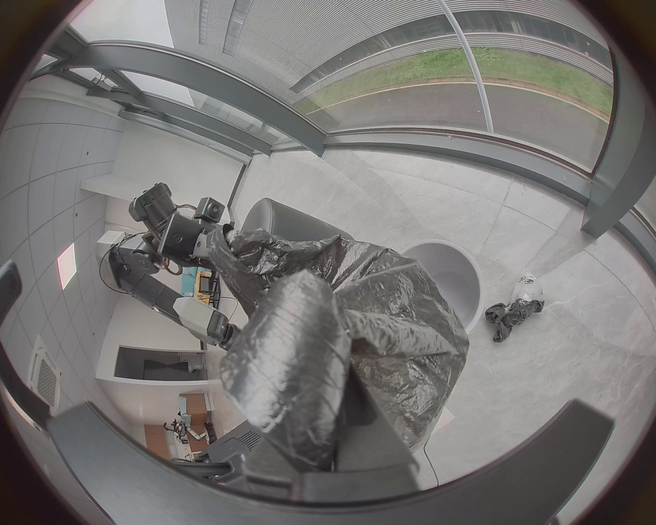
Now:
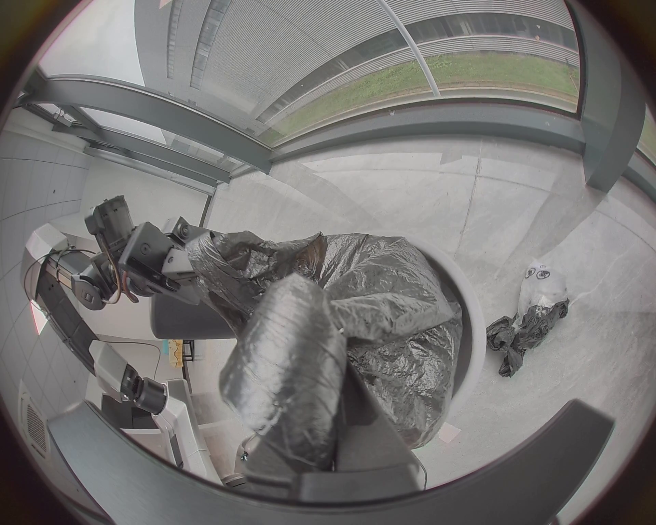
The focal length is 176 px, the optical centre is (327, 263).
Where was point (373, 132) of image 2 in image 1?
[431, 147]
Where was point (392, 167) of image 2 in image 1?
[442, 182]
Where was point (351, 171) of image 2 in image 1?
[408, 175]
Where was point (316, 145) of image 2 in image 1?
[376, 144]
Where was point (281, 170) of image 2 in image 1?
[335, 157]
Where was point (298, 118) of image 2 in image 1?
[363, 116]
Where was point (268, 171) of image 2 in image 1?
[320, 154]
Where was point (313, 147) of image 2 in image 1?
[373, 144]
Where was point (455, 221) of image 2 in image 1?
[481, 235]
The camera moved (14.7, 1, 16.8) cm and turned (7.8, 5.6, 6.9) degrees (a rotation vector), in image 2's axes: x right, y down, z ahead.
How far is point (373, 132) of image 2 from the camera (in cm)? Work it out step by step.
In image 1: (431, 147)
Lens distortion: too large to triangulate
Estimated depth ≈ 47.8 cm
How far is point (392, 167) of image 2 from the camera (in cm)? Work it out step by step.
In image 1: (442, 182)
Lens distortion: too large to triangulate
Estimated depth ≈ 45.2 cm
